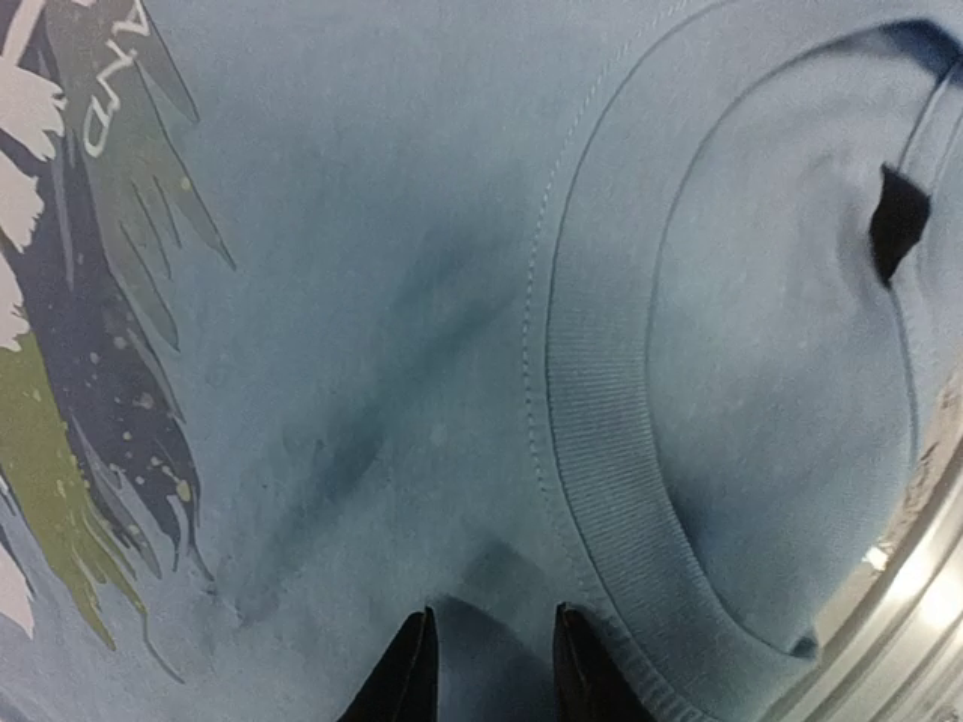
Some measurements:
[INFO] alignment offset from the gripper's centerline to the small black tag: Right by 0.093 meters and up by 0.081 meters
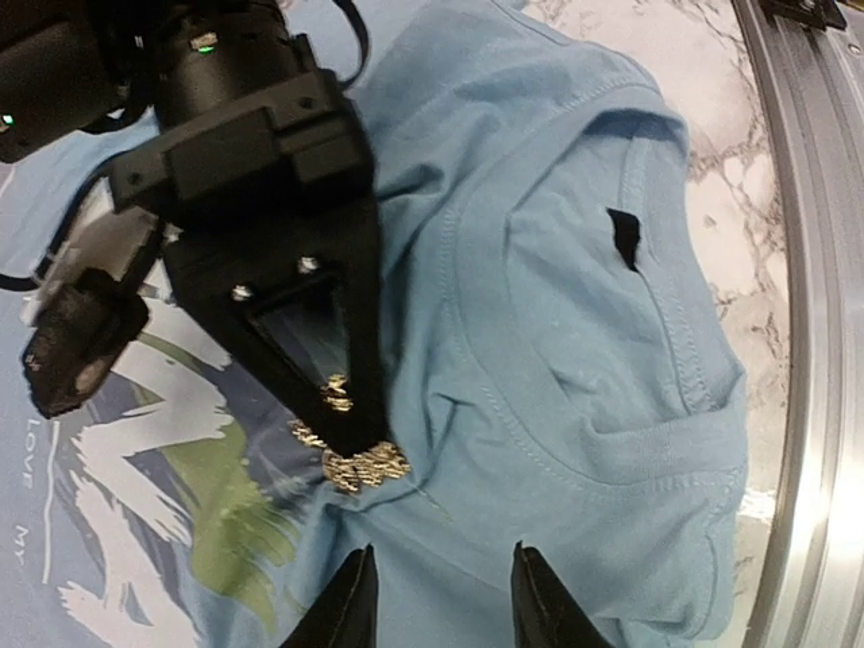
[INFO] alignment offset from the gripper's centerline to the light blue T-shirt @ (567, 311): Right by 0.043 meters and up by 0.030 meters
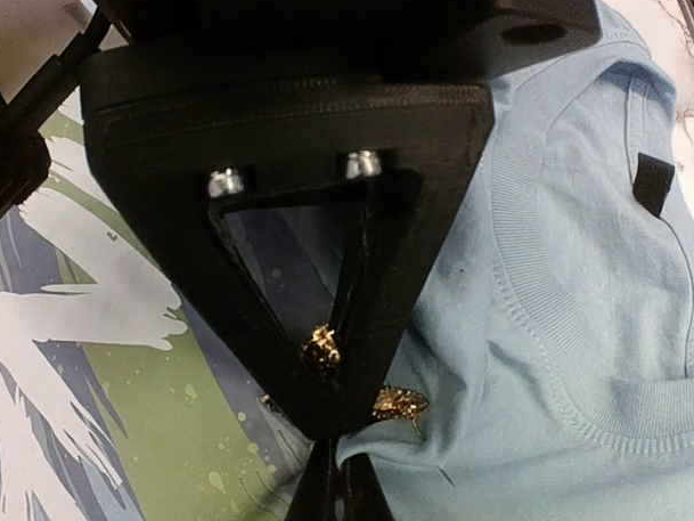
[INFO] alignment offset from the gripper's centerline to the brooch @ (398, 404): Right by 0.015 meters and up by 0.012 meters
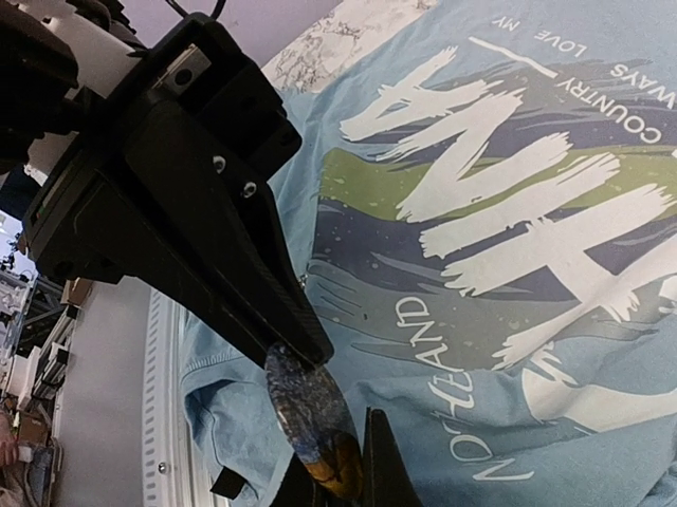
[INFO] alignment offset from the gripper's centerline to the brooch @ (306, 407): Left by 0.006 meters and up by 0.024 meters
